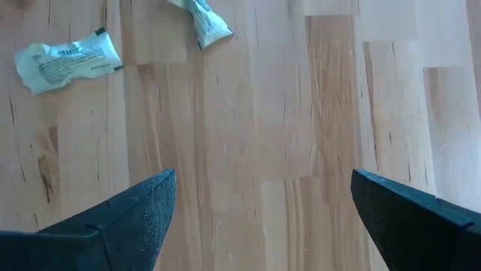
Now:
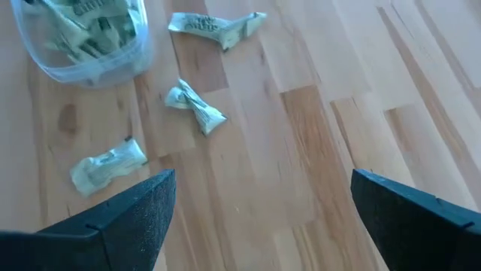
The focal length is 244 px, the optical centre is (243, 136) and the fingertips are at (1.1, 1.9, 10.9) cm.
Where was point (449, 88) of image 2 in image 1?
out of view
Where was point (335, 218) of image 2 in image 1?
[335, 179]
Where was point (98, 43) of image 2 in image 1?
out of view
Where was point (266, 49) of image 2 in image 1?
out of view
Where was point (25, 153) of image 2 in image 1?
out of view
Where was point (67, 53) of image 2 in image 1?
out of view
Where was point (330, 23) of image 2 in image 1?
out of view
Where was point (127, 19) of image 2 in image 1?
out of view
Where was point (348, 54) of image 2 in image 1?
out of view
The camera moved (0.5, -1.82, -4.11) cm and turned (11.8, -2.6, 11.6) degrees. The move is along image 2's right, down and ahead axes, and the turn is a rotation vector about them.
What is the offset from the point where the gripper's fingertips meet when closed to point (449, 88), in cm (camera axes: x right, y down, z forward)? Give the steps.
Match in image 1: out of view, so can't triangulate
Estimated depth: about 24.0 cm
Right of the camera: about 20.5 cm
Down from the camera: about -4.8 cm
Offset = (right, down, depth) - fingertips = (20.5, -4.8, 24.0) - (1.1, 1.9, 10.9) = (19.4, -6.7, 13.1) cm
Between the fingers? no
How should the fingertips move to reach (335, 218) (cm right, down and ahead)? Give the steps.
Match in image 1: (335, 179)
Lens distortion: small
Corrected for the turn = (335, 179) rotated by (-11.8, 2.6, -11.6) degrees = (366, 212)
Disparity in x = 366 - 335 = 31 px
Pixels from centre = 366 - 243 = 123 px
Depth = (focal length * move right - pixels from centre * move ahead) / disparity = (244 * 0.5 - 123 * (-4.11)) / 31 = (122 - (-505.53)) / 31 = 627.53 / 31 = 20.2 cm
Right of the camera = (x - centre x) * depth / focal length = (335 - 243) * 20.2 / 244 = 7.6 cm
Down from the camera = (y - centre y) * depth / focal length = (218 - 136) * 20.2 / 244 = 6.8 cm
Offset = (right, down, depth) - fingertips = (7.6, 6.8, 20.2) - (1.1, 1.9, 10.9) = (6.5, 4.9, 9.3) cm
Between the fingers? no
